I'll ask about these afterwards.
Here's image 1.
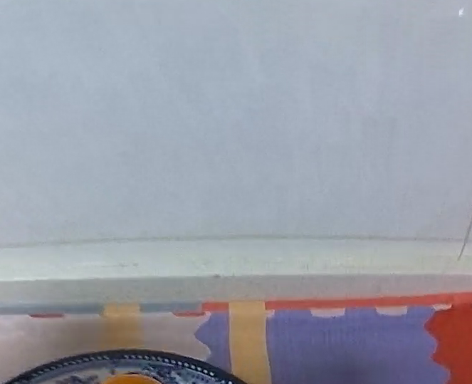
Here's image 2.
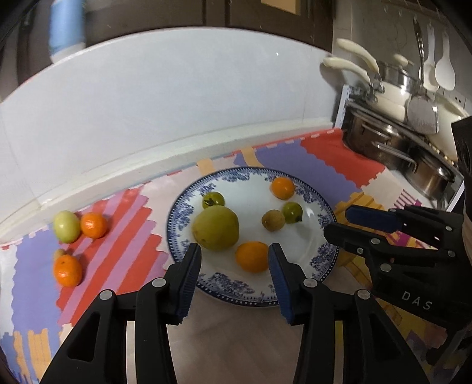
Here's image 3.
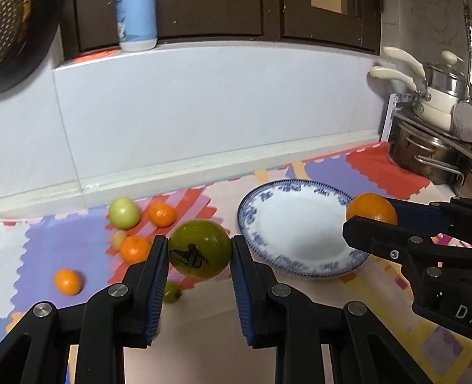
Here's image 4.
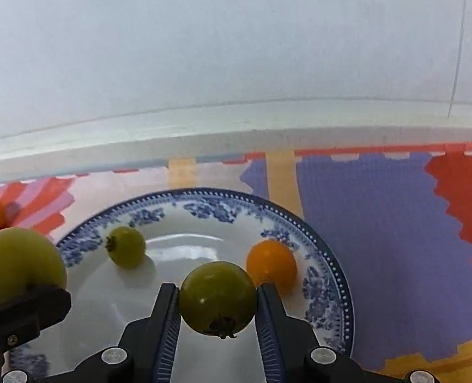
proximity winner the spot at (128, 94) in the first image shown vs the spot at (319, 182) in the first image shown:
The spot at (128, 94) in the first image shown
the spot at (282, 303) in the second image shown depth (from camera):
6.8 cm
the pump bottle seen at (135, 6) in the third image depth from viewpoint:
26.4 cm
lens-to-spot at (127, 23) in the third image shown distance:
27.6 cm
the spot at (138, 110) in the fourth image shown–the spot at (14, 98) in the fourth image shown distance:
13.5 cm
